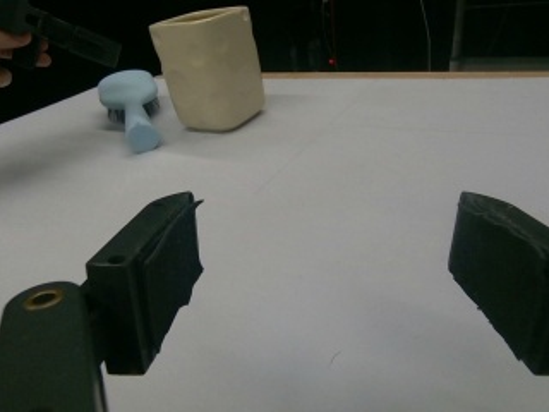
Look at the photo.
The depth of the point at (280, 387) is 14.9 cm.
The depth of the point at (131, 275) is 6.8 cm.
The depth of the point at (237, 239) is 23.5 cm.
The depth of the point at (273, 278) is 20.0 cm.
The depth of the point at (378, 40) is 164.6 cm.
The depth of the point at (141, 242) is 7.5 cm.
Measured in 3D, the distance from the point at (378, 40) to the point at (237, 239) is 167.8 cm.
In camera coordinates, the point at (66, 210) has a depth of 30.7 cm.
